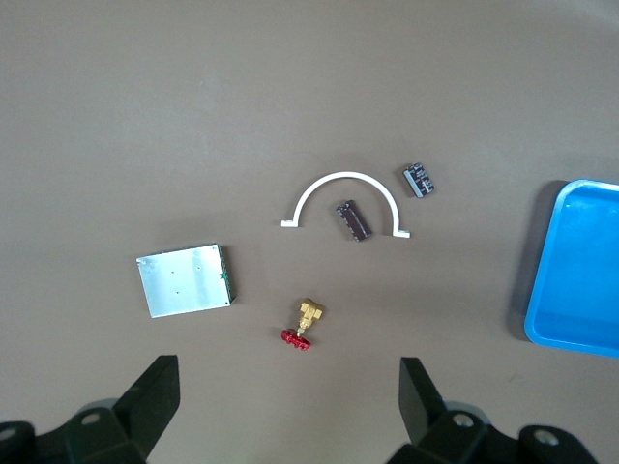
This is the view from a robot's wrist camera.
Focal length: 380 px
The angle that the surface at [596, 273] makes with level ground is 1 degree.
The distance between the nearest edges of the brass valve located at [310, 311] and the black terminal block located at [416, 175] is 23 centimeters.
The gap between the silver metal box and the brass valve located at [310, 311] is 11 centimeters.
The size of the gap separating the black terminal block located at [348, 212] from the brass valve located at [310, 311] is 12 centimeters.
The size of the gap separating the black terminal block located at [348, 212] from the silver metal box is 18 centimeters.
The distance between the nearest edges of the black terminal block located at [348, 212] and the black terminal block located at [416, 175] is 8 centimeters.
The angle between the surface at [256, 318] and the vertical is 90 degrees.
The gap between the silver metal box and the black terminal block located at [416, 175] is 30 centimeters.
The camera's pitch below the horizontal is 82 degrees.
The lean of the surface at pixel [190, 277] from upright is 89 degrees.
